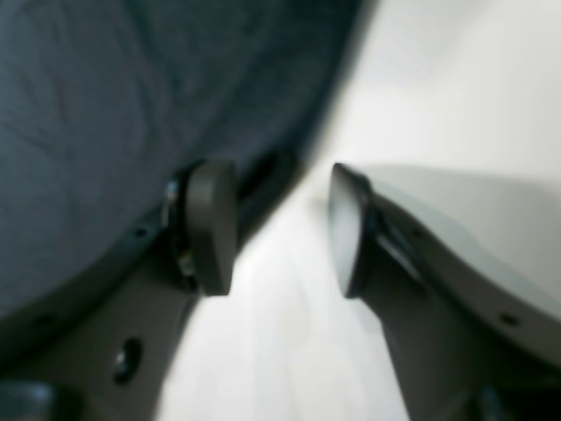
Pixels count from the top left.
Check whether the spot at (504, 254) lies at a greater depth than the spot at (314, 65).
No
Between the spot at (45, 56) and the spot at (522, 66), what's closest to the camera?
The spot at (522, 66)
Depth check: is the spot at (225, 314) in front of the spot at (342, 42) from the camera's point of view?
No
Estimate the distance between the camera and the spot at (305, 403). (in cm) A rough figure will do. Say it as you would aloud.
Fourteen centimetres
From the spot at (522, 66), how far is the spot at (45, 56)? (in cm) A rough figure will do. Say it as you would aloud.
Thirty-three centimetres
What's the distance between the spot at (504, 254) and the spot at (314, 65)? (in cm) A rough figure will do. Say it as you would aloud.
Eleven centimetres
